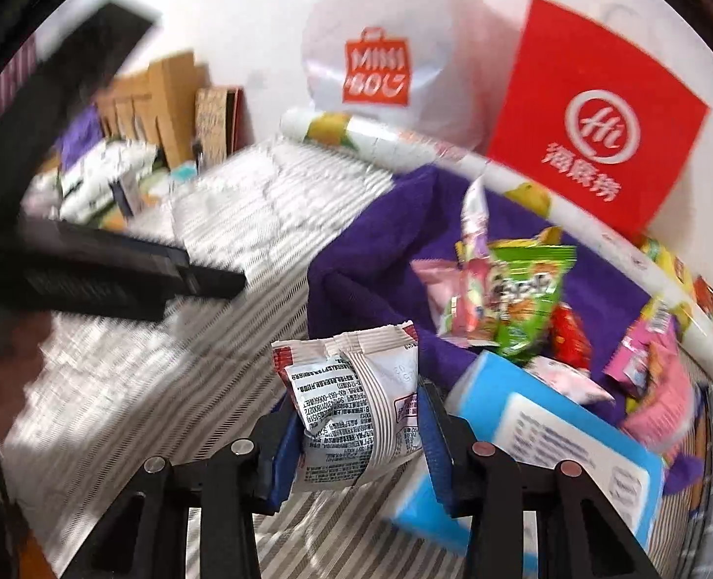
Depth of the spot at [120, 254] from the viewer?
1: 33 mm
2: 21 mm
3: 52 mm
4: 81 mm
4
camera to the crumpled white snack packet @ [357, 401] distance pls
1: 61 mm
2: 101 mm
2
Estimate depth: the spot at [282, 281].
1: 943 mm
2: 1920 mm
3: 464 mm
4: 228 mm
4
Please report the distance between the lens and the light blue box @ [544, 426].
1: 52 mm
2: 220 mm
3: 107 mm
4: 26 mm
3
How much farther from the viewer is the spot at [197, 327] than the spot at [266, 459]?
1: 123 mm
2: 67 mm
1
